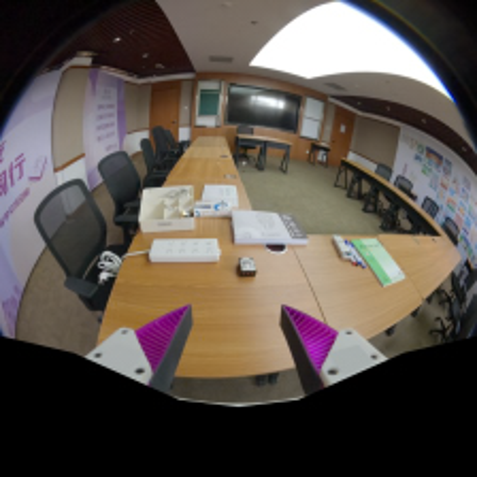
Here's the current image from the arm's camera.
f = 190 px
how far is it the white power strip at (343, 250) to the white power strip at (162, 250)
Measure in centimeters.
65.5 cm

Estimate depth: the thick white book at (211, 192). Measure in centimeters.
95.7 cm

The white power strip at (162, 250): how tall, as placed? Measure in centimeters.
2.9 cm

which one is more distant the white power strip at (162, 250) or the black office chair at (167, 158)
the black office chair

